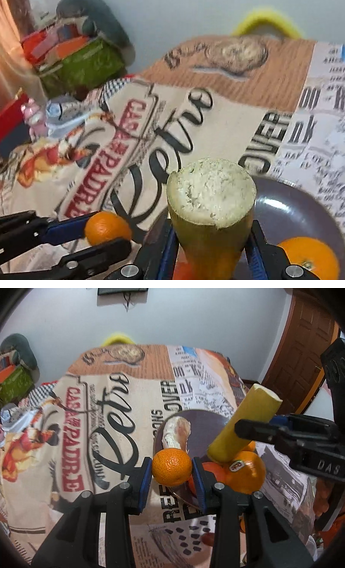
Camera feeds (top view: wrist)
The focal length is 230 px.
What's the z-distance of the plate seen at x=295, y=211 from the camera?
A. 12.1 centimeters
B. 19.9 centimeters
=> B
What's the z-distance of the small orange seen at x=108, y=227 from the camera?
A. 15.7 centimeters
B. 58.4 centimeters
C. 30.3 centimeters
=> A
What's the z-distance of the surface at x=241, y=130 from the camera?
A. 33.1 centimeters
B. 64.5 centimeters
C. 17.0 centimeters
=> A
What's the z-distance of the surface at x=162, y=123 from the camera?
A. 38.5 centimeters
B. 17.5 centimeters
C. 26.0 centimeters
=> A
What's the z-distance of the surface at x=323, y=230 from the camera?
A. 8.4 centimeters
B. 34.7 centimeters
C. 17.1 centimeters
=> C
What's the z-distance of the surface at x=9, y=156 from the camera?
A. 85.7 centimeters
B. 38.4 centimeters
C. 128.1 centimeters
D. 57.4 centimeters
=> A
